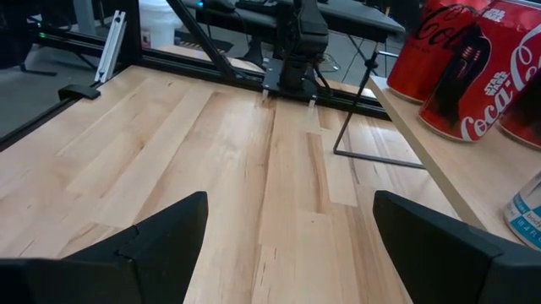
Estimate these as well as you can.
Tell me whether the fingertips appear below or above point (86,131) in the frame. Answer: below
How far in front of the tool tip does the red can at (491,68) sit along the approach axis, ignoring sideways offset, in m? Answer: 0.146 m
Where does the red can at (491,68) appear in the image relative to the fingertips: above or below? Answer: above
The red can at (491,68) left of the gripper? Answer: no
